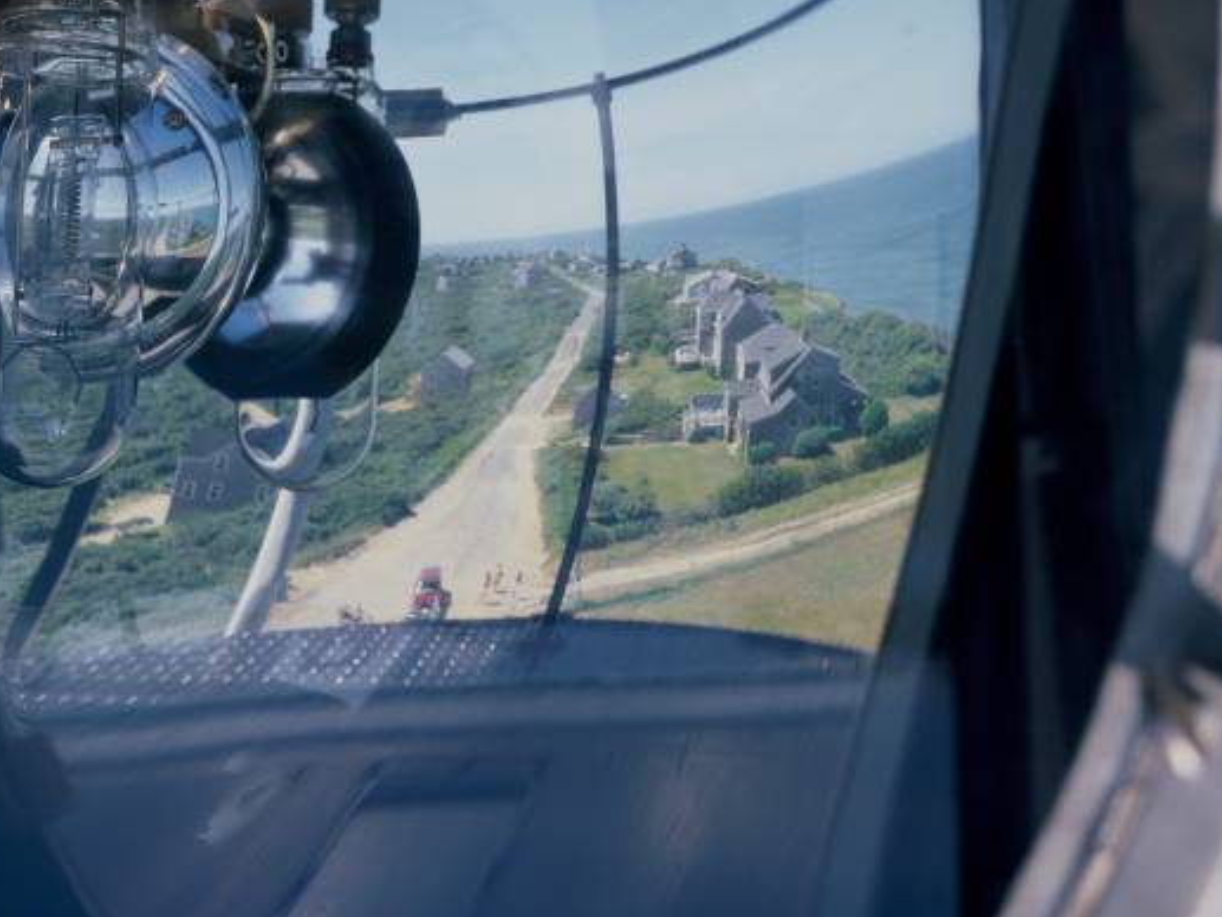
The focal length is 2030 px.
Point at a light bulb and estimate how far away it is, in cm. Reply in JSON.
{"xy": [57, 242], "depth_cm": 91.1}
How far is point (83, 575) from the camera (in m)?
1.102
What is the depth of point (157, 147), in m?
0.917
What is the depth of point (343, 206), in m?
1.015
